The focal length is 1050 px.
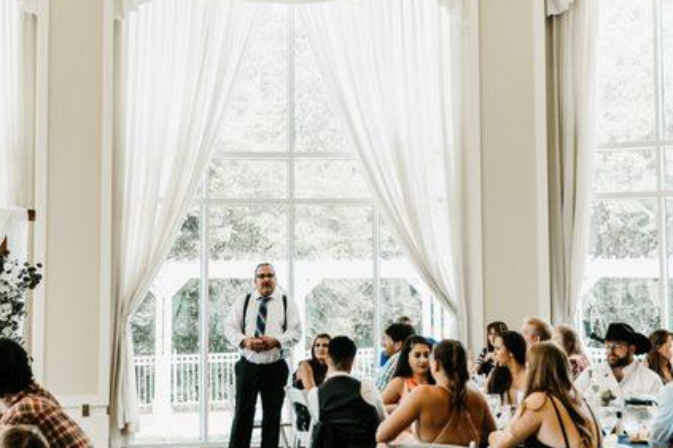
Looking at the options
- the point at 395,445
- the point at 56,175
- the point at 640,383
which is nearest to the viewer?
the point at 395,445

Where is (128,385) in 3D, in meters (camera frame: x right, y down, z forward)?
(-1.84, 1.42, 9.26)

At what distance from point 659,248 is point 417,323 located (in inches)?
89.5

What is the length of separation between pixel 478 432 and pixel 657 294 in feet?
16.2

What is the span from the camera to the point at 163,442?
9547mm

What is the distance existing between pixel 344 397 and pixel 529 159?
14.3ft

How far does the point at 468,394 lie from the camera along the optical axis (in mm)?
5116

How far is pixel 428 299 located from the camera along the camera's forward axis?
32.7 ft

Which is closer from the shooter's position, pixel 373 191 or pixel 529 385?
pixel 529 385

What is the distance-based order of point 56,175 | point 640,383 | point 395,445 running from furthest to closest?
point 56,175, point 640,383, point 395,445

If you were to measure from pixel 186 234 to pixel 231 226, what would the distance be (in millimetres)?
428

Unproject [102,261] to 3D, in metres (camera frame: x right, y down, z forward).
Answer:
(-2.02, 0.32, 9.01)

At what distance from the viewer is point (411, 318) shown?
10.0 m

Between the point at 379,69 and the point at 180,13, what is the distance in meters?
1.89

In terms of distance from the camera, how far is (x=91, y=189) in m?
9.01

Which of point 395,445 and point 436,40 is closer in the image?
point 395,445

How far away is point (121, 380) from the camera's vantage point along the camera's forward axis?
921 cm

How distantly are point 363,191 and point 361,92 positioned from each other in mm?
1002

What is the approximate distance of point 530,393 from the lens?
15.6ft

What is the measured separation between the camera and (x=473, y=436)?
197 inches

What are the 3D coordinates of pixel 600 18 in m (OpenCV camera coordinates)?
(2.36, -1.84, 9.46)

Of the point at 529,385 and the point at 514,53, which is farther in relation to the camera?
the point at 514,53

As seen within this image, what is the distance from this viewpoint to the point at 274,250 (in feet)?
32.9
